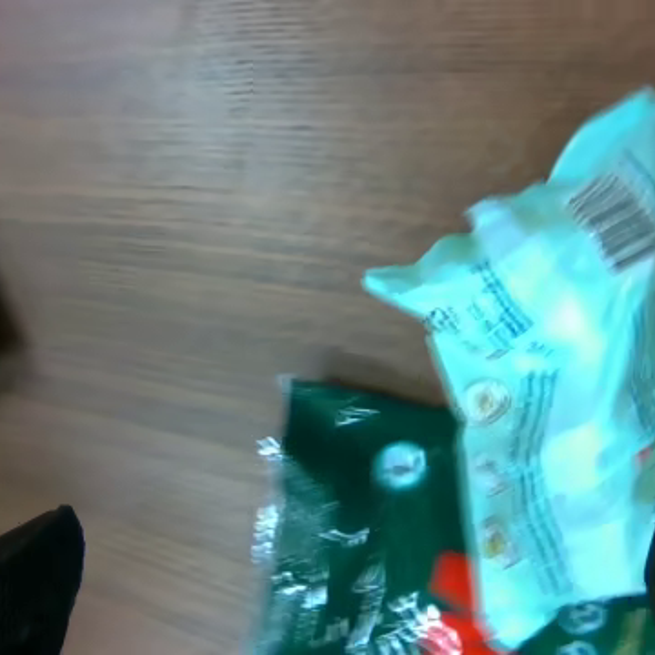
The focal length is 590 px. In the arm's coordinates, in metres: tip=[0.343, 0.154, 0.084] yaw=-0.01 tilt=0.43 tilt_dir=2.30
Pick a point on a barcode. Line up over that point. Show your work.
Barcode: pixel (610, 210)
Spot straight below the gripper: (451, 409)
Offset right in the image ≈ 0.039 m
Offset up in the image ≈ 0.056 m
Image right, in the arm's axes = (cos(yaw), sin(yaw)) = (cos(-0.01), sin(-0.01)) = (1.000, -0.010)
Image up, in the arm's axes = (-sin(yaw), cos(yaw)) = (0.010, 1.000)
Move = offset right · image right + offset up · image up = 0.039 · (1.000, -0.010) + 0.056 · (0.010, 1.000) = (0.040, 0.056) m
Goal = tip + move = (0.343, 0.154) + (0.040, 0.056) = (0.383, 0.210) m
Length of the move = √(0.040² + 0.056²) = 0.069 m
Lined up before moving (within 0.02 m)? 0.069 ≥ 0.02, so no
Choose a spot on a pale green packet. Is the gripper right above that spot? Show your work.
Pale green packet: pixel (544, 293)
Spot straight below the gripper: (451, 409)
Offset right in the image ≈ 0.026 m
Offset up in the image ≈ 0.037 m
Image right, in the arm's axes = (cos(yaw), sin(yaw)) = (cos(-0.01), sin(-0.01)) = (1.000, -0.010)
Image up, in the arm's axes = (-sin(yaw), cos(yaw)) = (0.010, 1.000)
Move = offset right · image right + offset up · image up = 0.026 · (1.000, -0.010) + 0.037 · (0.010, 1.000) = (0.026, 0.037) m
Goal = tip + move = (0.343, 0.154) + (0.026, 0.037) = (0.369, 0.191) m
Length of the move = √(0.026² + 0.037²) = 0.045 m
Lined up (within 0.02 m)? 0.045 ≥ 0.02, so no
